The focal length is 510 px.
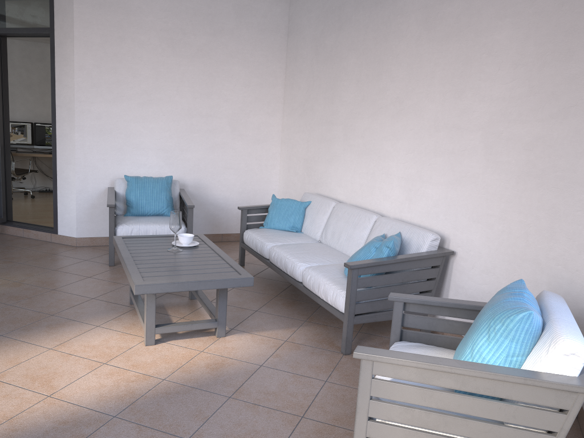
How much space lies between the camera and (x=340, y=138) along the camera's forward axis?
15.8ft

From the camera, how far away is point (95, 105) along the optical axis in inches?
205

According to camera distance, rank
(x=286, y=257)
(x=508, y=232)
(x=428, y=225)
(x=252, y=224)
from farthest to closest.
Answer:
(x=252, y=224), (x=286, y=257), (x=428, y=225), (x=508, y=232)

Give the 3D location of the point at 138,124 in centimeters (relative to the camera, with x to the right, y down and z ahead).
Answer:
(-164, -102, 541)

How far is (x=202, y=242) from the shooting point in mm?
3965

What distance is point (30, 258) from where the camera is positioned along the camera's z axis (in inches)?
191

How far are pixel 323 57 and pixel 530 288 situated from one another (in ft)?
10.5

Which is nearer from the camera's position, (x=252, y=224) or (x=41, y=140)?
(x=252, y=224)

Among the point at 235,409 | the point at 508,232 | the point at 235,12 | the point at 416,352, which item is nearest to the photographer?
the point at 416,352

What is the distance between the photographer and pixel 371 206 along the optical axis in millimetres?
4355

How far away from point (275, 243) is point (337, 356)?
1472mm

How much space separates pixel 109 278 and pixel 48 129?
19.8 feet

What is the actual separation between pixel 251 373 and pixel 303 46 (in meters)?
3.83

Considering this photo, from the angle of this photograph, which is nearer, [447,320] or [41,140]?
[447,320]

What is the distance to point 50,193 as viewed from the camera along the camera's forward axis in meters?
9.46

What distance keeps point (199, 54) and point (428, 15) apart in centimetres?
276

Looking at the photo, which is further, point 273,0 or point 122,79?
point 273,0

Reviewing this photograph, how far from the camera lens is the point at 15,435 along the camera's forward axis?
220 centimetres

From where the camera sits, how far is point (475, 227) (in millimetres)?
3262

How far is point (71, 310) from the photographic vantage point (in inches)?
143

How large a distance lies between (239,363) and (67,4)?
4.04 m

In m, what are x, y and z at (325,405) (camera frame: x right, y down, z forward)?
(0.17, 0.96, 2.61)

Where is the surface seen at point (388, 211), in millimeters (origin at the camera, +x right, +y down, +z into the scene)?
(786, -63, 4137)
